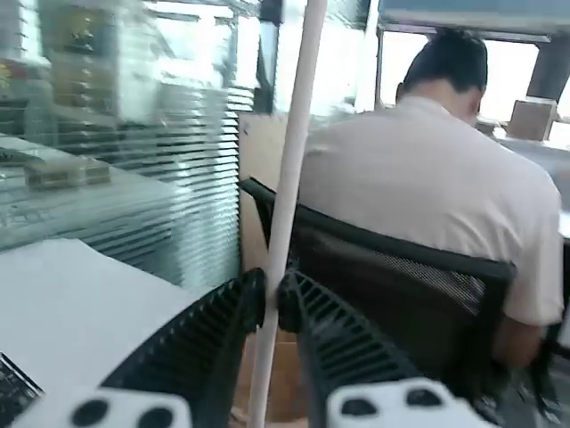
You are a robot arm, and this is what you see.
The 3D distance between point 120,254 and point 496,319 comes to 84.1 centimetres.
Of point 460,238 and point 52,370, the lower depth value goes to point 52,370.
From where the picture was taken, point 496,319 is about 64.7 centimetres away.
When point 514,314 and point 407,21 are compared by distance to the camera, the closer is point 514,314.
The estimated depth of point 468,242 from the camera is 64.3 centimetres.
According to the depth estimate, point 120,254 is 102.5 centimetres from the camera.
